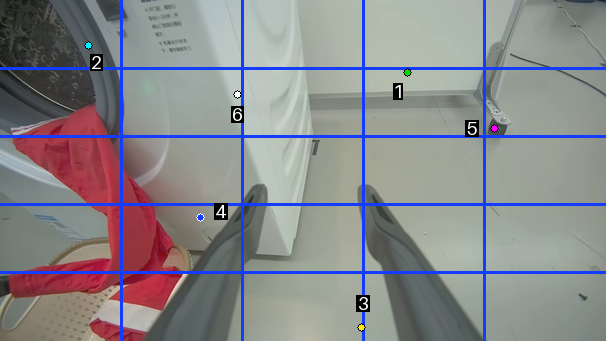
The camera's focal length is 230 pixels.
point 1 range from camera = 0.774 m
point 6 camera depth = 0.248 m
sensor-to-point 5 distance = 0.684 m
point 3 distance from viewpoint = 0.391 m
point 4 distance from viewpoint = 0.407 m
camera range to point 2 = 0.230 m
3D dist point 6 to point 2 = 0.158 m
